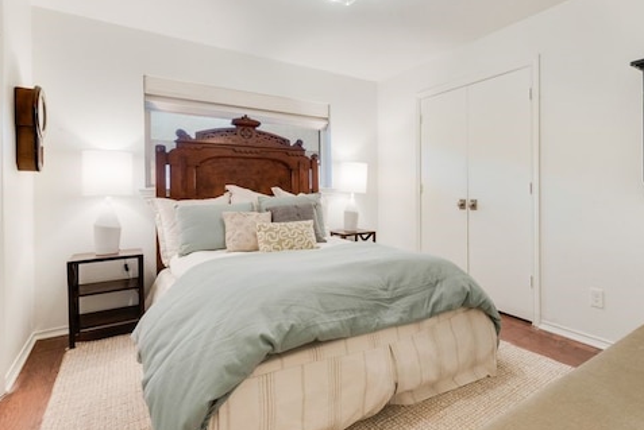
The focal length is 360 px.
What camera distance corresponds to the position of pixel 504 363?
217cm

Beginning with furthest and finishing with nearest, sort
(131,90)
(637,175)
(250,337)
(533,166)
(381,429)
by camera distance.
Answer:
(131,90), (533,166), (637,175), (381,429), (250,337)

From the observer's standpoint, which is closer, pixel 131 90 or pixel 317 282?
pixel 317 282

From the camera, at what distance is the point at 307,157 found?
12.8 ft

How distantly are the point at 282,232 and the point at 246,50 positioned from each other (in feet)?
6.26

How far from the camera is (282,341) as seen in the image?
4.69ft

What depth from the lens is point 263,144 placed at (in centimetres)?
367

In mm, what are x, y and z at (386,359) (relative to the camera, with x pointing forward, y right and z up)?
(1676, 304, -647)

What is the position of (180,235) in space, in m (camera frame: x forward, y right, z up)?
(2.83, -1.01, -0.13)

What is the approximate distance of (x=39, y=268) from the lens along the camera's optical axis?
2.96 m

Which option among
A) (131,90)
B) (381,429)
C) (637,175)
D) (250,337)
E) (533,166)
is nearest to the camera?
(250,337)

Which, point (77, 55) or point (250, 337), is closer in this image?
point (250, 337)

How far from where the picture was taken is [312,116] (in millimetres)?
3927

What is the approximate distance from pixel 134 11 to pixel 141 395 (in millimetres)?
2616

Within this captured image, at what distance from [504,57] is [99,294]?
3738 millimetres

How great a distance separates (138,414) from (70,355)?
1053 millimetres

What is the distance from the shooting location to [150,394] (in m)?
1.48

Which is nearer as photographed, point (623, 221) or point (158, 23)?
point (623, 221)

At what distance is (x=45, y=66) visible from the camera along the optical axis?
2878 millimetres

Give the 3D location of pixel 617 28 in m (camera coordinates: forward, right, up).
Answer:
(2.05, 1.93, 1.21)

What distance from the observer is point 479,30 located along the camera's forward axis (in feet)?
9.29

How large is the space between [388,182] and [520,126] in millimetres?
1752

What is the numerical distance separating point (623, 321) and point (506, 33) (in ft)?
7.60
